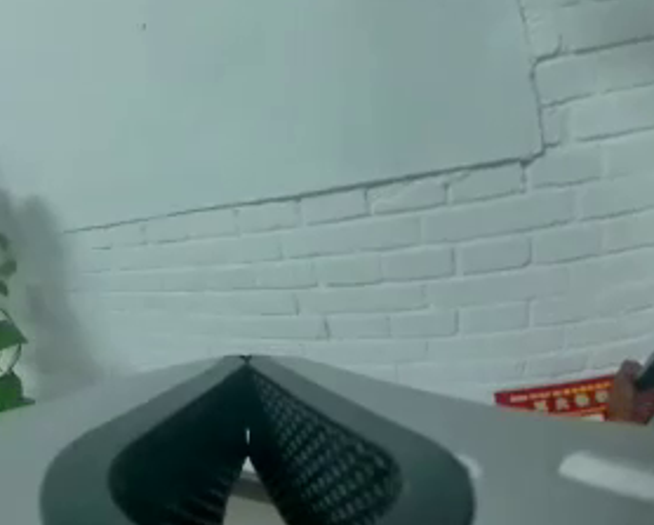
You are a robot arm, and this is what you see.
Compared to the spot at (514, 118), how much farther from the lens is the spot at (384, 368) (cm)? No need to be exact.
Answer:
Approximately 27 centimeters
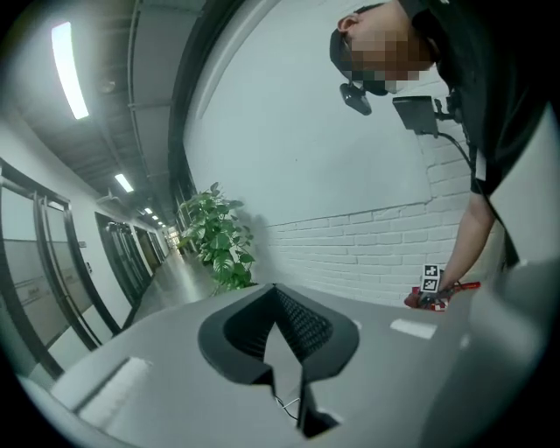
Compared to the spot at (301, 330), how much farther from the lens is the spot at (218, 223) (cm)? No need to be exact.
Answer:
Approximately 90 centimeters
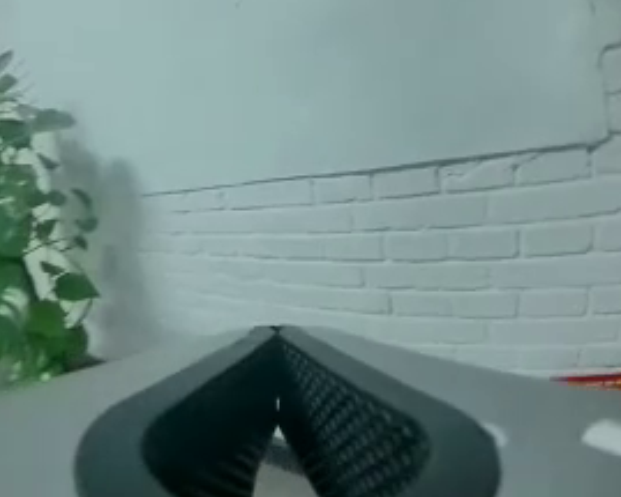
Compared to the spot at (278, 255), how much farther from the lens is the spot at (70, 100) (cm)? No need to be exact.
Answer:
Approximately 14 centimeters
